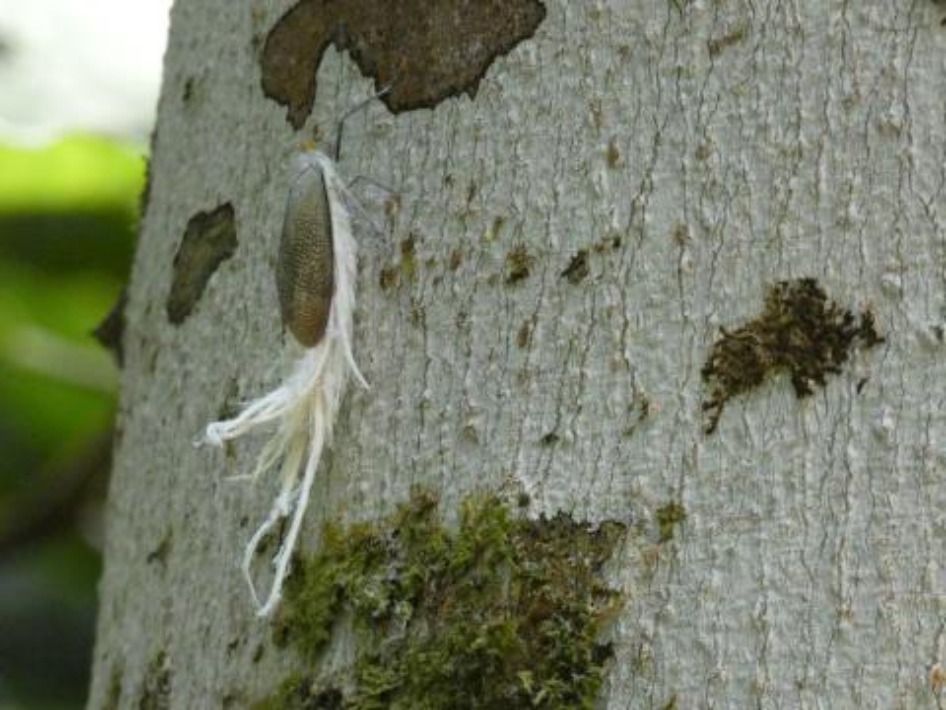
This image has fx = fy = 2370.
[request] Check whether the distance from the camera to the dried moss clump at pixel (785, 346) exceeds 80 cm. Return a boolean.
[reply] false
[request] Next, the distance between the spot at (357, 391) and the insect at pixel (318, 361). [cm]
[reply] 0.9 cm
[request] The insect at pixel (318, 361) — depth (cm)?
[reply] 44.9 cm
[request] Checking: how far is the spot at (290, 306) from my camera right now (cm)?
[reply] 45.6 cm
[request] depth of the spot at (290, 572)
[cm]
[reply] 44.8 cm
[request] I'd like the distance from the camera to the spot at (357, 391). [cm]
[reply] 44.8 cm
